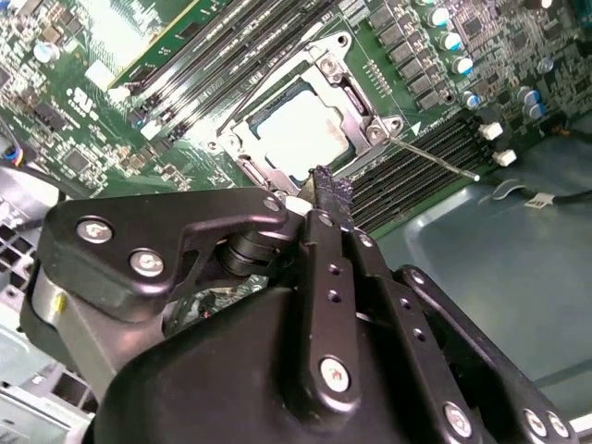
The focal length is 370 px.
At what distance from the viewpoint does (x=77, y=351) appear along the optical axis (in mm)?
69

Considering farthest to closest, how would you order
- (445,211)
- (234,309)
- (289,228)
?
1. (445,211)
2. (289,228)
3. (234,309)

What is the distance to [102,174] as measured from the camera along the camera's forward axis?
23.1 centimetres

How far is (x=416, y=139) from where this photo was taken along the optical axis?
0.720 ft

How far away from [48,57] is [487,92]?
0.789ft

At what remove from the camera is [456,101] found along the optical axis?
0.21 m

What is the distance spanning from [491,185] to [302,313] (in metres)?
0.20

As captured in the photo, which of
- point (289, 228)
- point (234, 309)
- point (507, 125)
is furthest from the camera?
point (507, 125)

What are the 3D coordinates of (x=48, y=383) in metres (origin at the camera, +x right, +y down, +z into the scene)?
(-0.152, 0.101, 0.224)

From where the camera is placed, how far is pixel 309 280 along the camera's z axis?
0.08 metres

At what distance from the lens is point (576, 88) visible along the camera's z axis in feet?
0.67

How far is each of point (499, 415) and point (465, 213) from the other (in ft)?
0.54

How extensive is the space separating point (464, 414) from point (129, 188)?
22.6 cm

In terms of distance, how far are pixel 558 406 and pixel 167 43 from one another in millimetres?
215

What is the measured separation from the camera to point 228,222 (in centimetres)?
9.6

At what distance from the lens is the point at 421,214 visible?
0.24m

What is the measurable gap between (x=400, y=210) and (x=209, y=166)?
0.13 metres

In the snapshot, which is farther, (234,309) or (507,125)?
(507,125)

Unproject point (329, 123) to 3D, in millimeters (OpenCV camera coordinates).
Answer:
(20, -55, 207)

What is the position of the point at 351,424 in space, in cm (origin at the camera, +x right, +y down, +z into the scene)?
(1.0, 3.5, 6.3)

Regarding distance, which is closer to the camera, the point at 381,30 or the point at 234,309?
the point at 234,309

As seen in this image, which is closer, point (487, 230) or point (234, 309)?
point (234, 309)

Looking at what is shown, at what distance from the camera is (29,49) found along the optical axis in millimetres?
194
